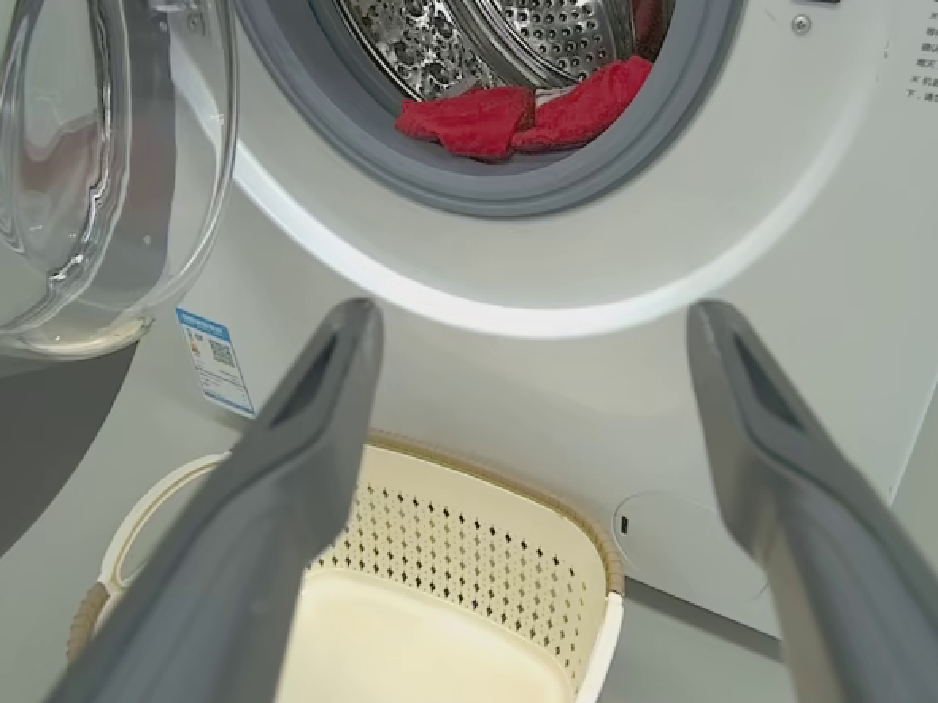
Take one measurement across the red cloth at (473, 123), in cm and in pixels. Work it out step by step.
Real size ≈ 8.9 cm
Edge pixels: (397, 123), (532, 123)
Size in pixels = 532 − 397 = 135 px
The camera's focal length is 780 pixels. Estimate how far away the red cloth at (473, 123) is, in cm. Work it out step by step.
Depth = focal length × real size / size in pixels = 780 × 8.9 / 135 = 51.4 cm
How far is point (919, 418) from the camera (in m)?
0.383
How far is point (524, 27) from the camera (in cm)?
73.3
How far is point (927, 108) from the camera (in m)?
0.312
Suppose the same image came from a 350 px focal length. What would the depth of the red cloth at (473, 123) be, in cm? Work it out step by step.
Depth = focal length × real size / size in pixels = 350 × 8.9 / 135 = 23.1 cm
